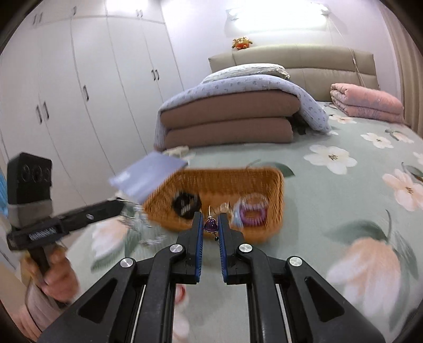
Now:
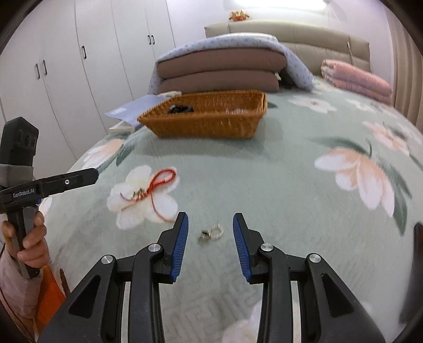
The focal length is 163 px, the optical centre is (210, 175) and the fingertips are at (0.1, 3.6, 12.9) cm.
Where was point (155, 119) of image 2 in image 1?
[160, 220]
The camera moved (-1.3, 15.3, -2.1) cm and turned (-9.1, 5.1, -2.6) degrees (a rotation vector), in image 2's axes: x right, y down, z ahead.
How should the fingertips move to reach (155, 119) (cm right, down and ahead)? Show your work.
In image 1: (160, 220)
Lens distortion: too large to triangulate
Depth by eye ≈ 30.9 cm
Right of the camera ≈ -11.4 cm
Down from the camera ≈ -11.7 cm
Offset = (right, down, depth) − fingertips = (-11.4, -11.7, 30.9) − (0.1, 3.6, 12.9) = (-11.5, -15.3, 18.0) cm
Between the fingers? no
